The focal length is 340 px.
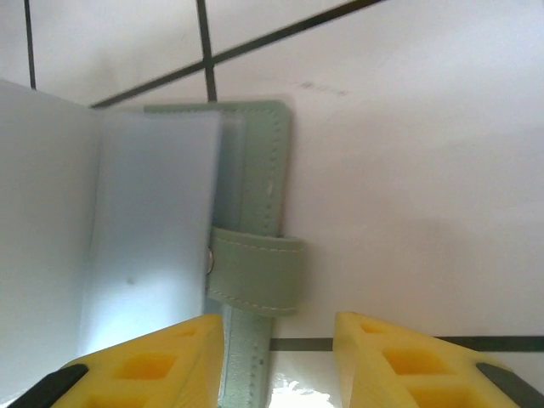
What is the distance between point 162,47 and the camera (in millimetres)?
130

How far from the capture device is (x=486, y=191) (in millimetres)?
85

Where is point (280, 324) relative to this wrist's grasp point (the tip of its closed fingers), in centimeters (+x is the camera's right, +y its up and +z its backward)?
(0.1, -0.3, -1.4)

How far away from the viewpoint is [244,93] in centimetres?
11.5

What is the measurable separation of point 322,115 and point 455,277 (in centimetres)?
5.9

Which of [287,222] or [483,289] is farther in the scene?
[287,222]

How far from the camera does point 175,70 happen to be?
12.7cm

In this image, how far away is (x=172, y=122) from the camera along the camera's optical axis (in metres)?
0.11

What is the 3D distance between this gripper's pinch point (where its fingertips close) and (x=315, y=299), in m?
0.02

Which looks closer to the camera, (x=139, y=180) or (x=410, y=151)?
(x=410, y=151)

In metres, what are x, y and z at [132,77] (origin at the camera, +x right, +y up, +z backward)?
(-0.057, 0.053, -0.136)

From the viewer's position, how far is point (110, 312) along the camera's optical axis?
0.389 ft

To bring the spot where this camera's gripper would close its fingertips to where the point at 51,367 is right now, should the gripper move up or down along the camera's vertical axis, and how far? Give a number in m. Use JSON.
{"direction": "down", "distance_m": 0.022}

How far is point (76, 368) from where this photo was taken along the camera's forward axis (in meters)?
0.06

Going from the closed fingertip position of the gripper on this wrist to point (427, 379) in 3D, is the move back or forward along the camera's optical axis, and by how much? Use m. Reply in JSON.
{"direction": "back", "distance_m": 0.035}

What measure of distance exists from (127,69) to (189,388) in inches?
4.93

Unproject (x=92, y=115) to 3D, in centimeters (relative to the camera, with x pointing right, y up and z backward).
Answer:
(-6.4, 3.3, -11.8)

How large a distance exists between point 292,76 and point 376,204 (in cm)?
4.9

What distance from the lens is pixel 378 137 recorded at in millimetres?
97

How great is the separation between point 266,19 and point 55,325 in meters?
0.13

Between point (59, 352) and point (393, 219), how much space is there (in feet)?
0.40

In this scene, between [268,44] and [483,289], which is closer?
[483,289]

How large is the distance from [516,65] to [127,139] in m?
0.12

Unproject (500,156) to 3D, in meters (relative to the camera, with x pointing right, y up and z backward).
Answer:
(0.058, 0.013, -0.084)

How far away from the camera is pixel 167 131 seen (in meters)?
0.11
